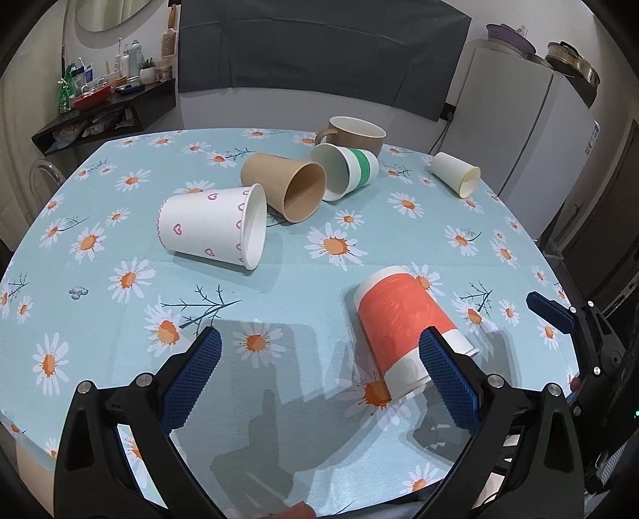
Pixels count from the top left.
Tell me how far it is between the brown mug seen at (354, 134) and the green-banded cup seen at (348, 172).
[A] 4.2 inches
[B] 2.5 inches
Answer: A
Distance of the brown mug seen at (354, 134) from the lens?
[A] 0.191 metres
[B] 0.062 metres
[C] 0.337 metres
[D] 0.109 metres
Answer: C
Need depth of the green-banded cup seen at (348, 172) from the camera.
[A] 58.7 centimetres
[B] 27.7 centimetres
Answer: B
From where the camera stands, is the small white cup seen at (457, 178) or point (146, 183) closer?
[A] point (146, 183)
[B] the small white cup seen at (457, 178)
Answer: A
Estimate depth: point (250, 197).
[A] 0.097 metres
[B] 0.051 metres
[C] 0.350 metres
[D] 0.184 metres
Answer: D
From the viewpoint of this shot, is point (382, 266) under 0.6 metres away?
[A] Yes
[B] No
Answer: A
